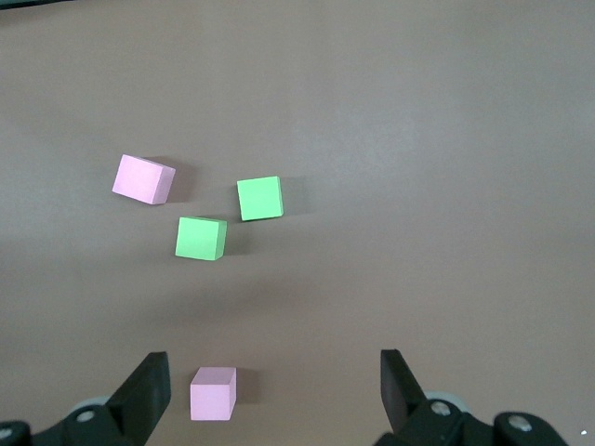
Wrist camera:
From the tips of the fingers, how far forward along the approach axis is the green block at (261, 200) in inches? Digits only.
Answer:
14.8
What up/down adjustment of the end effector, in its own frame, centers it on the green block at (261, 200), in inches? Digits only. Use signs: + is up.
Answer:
2.1
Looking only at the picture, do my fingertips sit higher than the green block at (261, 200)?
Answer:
no
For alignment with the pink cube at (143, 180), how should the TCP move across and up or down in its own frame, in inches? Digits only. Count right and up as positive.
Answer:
-8.5, 3.2
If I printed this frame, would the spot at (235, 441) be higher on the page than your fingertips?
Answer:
no
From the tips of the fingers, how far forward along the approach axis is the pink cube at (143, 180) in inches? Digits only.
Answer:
15.1
